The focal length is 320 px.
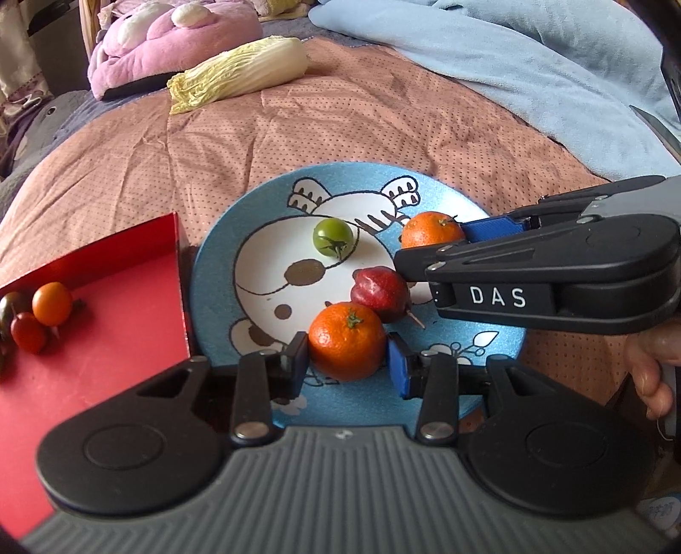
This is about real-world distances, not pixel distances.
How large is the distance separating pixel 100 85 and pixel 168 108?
23.5cm

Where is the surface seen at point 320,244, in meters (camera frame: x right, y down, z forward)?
(-0.016, -0.011, 0.202)

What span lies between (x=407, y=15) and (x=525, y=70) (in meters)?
0.229

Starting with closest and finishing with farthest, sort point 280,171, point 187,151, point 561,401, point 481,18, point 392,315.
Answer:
1. point 561,401
2. point 392,315
3. point 280,171
4. point 187,151
5. point 481,18

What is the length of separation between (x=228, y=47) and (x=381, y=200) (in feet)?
1.398

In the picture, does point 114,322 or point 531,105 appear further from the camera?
point 531,105

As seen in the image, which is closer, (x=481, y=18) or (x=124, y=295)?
(x=124, y=295)

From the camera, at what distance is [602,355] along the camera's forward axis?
0.498 feet

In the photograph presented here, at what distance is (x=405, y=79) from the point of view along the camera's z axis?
410mm

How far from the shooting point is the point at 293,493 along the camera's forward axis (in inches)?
1.68

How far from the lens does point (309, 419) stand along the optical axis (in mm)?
141

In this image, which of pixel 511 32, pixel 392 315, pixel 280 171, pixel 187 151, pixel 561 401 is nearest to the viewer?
pixel 561 401

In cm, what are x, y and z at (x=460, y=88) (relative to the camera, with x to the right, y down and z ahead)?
(17.0, -25.8, 39.7)

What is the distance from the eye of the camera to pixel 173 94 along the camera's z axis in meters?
0.360

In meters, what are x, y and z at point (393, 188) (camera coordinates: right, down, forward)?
(0.038, -0.058, 0.243)

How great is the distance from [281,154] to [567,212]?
24.9 cm

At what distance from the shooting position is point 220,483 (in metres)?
0.043

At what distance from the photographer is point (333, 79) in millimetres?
374

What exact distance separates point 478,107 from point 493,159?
171 millimetres

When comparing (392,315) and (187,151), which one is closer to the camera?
(392,315)

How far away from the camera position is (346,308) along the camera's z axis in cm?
14.7

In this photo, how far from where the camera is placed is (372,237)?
23.1 cm

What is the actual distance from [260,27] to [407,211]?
54.0 cm
